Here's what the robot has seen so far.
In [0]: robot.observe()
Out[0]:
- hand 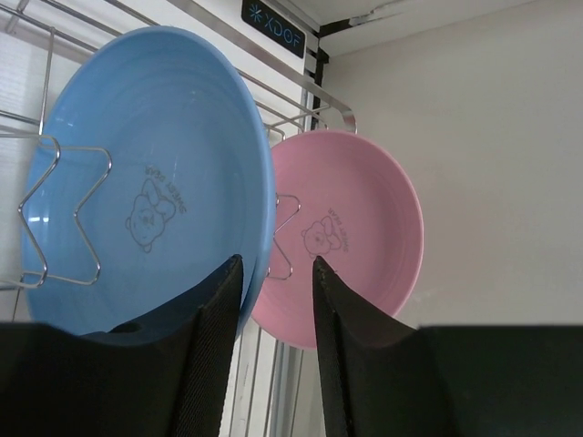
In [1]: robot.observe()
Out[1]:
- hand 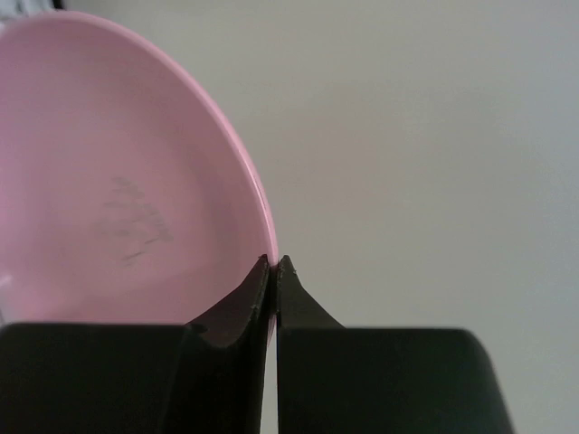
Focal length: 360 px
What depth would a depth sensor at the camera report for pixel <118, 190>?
about 189 millimeters
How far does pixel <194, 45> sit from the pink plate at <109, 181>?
about 223 millimeters
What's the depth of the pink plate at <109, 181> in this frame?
about 189 millimeters
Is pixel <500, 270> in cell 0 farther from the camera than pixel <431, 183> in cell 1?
yes
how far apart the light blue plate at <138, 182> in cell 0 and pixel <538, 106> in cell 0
about 413 millimeters
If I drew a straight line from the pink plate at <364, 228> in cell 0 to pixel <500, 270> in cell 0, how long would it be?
about 195 millimeters
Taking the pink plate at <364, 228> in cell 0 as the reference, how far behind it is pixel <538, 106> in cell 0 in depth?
about 60 millimeters
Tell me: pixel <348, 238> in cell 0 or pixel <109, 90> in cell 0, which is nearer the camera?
pixel <109, 90> in cell 0
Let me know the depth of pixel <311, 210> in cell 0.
about 351 millimeters
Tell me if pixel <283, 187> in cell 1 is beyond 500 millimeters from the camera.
no
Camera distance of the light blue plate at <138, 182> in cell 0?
about 205 millimeters
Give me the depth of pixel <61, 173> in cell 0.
about 224 millimeters
